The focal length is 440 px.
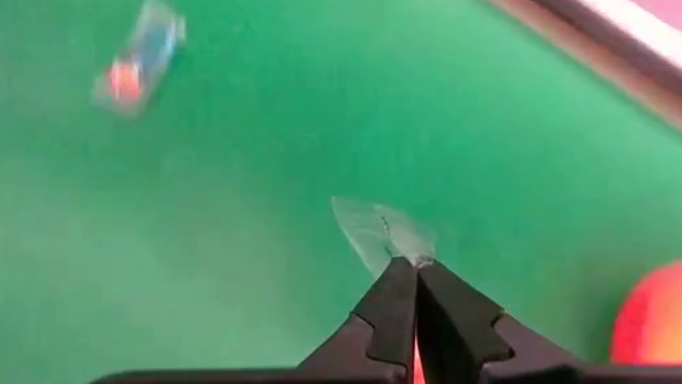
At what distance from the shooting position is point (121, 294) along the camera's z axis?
0.950ft

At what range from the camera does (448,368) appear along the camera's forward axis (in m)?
0.07

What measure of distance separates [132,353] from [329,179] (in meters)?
0.17

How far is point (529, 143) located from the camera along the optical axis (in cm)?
30.3

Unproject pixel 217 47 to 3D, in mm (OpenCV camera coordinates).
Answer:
(-87, -102, 321)

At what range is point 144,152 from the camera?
307mm

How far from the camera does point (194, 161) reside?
305mm

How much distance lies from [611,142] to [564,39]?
84 millimetres

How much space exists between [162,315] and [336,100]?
183 millimetres

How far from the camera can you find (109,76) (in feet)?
1.04

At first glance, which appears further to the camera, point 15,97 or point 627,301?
point 15,97

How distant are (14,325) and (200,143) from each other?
0.16 m

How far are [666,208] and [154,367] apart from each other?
0.36m

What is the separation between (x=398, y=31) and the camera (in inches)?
12.64

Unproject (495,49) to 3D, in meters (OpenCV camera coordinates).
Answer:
(0.115, -0.106, 0.317)

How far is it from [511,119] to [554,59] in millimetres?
59

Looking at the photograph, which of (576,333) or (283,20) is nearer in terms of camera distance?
(576,333)

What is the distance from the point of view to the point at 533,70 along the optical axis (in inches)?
12.34

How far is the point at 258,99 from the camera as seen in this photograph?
31.3 centimetres

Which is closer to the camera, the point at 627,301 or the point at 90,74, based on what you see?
the point at 627,301

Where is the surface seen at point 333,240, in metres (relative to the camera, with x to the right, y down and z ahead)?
(-0.004, 0.032, 0.293)
